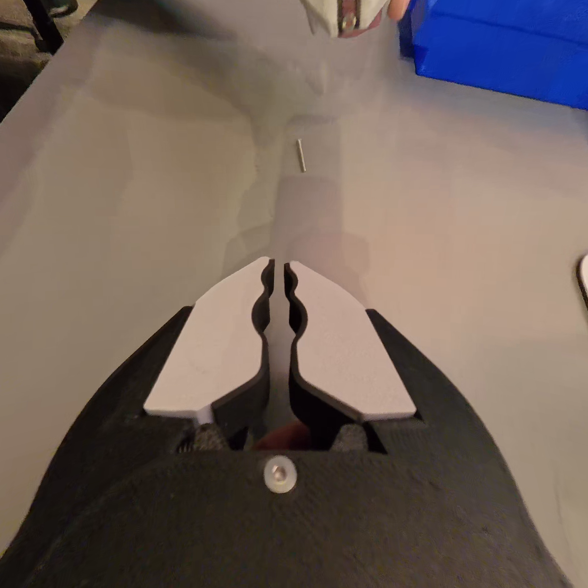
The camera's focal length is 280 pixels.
the spot at pixel (454, 335)-the nut seen at (348, 21) closer to camera	the nut seen at (348, 21)
depth reading for the thin metal screw seen at (301, 155)	8.5 inches
deeper object, the spot at pixel (322, 348) vs the grey table seen at (127, 198)	the grey table seen at (127, 198)
farther target (the spot at pixel (304, 173), the spot at pixel (7, 452))	the spot at pixel (304, 173)
the grey table seen at (127, 198) → the thin metal screw seen at (301, 155) length	5.2 inches
range to the spot at pixel (460, 450)	2.4 inches
straight-line distance the spot at pixel (454, 335) to the nut seen at (348, 21)	6.8 inches
distance from camera to the spot at pixel (56, 217)	6.6 inches
